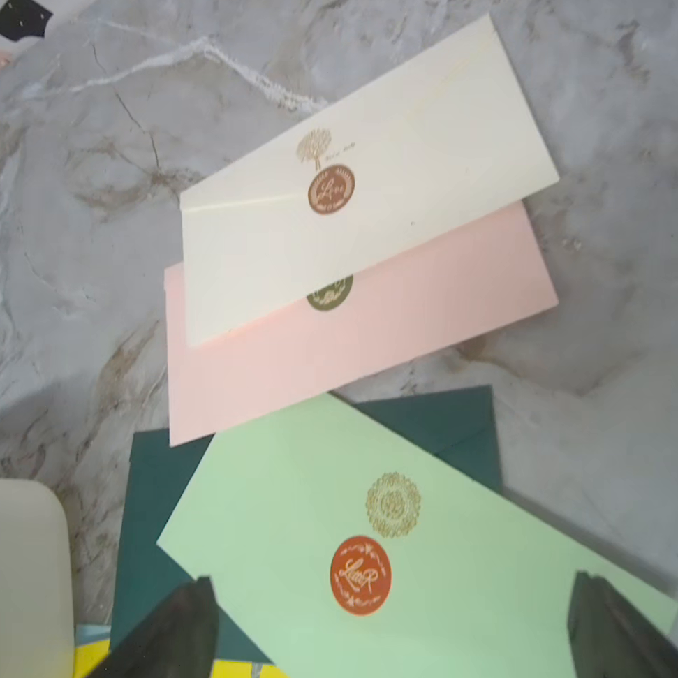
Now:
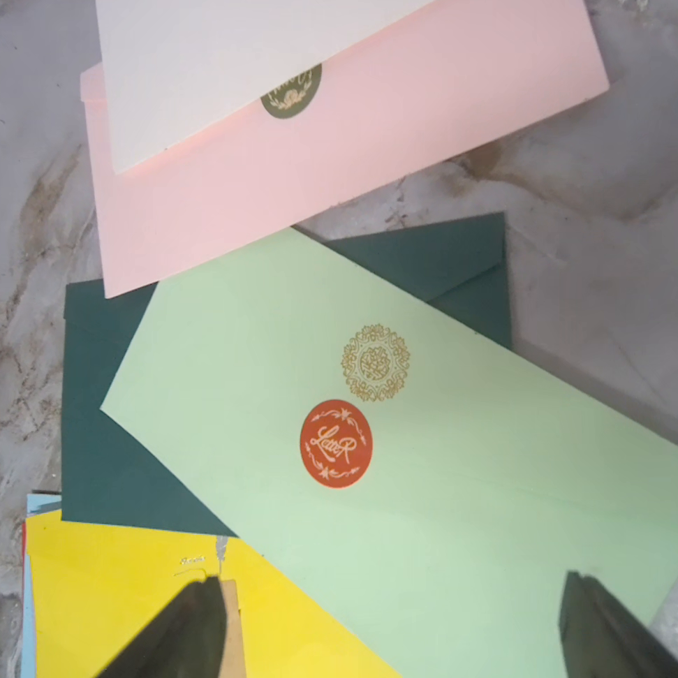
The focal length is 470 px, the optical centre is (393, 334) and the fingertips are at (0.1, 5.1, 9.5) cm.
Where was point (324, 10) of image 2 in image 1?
[354, 239]
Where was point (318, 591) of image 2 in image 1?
out of view
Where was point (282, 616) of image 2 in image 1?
out of view
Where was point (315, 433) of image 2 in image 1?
[343, 565]
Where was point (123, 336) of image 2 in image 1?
[181, 478]
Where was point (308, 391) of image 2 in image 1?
[338, 528]
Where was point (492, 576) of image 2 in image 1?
out of view
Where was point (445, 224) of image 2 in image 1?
[446, 393]
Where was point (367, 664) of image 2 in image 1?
out of view
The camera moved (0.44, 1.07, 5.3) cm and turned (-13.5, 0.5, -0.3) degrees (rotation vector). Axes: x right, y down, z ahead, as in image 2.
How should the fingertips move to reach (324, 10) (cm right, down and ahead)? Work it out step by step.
Match in image 1: (354, 239)
Lens distortion: small, but non-square pixels can throw off triangulation
Depth ~ 18.4 cm
Right of the camera ~ -2.7 cm
Down from the camera ~ -11.8 cm
From the fingertips = (right, down, depth) - fingertips = (-2.7, -11.8, 18.4) - (0.1, 5.1, 9.5) = (-2.8, -16.9, 8.9) cm
Is that point where the fingertips would close? no
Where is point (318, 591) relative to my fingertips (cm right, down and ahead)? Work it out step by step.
Match in image 1: out of view, so can't triangulate
Depth ~ 17.9 cm
Right of the camera ~ -2.9 cm
Down from the camera ~ 9.2 cm
From the fingertips = (right, down, depth) - fingertips = (-2.9, 9.2, 17.9) - (0.1, 5.1, 9.5) = (-3.0, 4.1, 8.4) cm
Is that point where the fingertips would close? no
